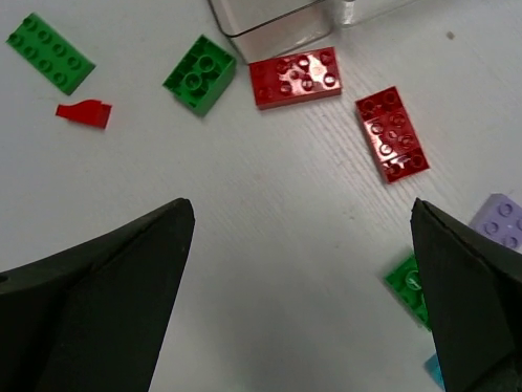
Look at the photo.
<question>If you tore the picture into two strips with a vertical tear separating the green brick located at (36, 40) from the green lego located at (205, 71), which strip would the green lego located at (205, 71) be on, the left or right strip?</question>
<answer>right</answer>
<question>If the image is covered over from the bottom upward, is the purple brick located at (501, 220) hidden before the green brick located at (36, 40)?</question>
<answer>yes</answer>
<question>If this image were spun half a turn, would the gripper appear right of the purple brick located at (501, 220)?</question>
<answer>yes</answer>
<question>If a flashlight at the green lego located at (205, 71) were aimed straight at the purple brick located at (501, 220), which way across the photo would its beam point, left or right?</question>
<answer>right</answer>
<question>With col = int(2 * x / width), which index would the green brick located at (36, 40) get, column 0 or column 1?</question>
<answer>column 0</answer>
